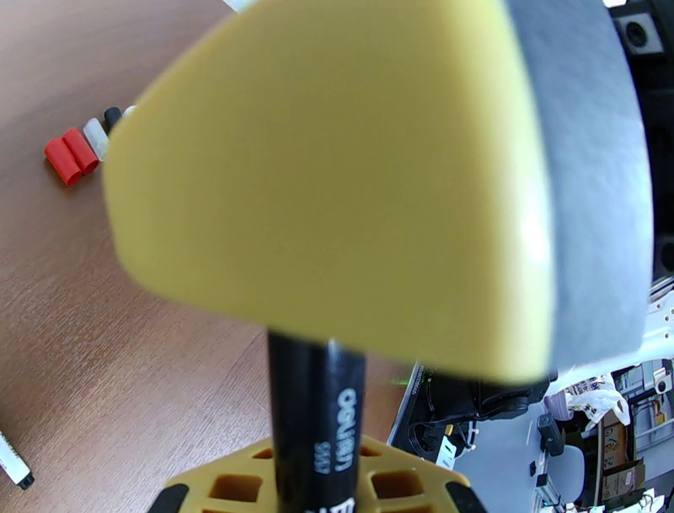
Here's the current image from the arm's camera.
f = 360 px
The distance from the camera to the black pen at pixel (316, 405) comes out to 5.0 centimetres.
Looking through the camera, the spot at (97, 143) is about 21.4 centimetres away.
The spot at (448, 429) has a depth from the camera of 36.8 centimetres.
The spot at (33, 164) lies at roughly 18.2 centimetres from the camera.
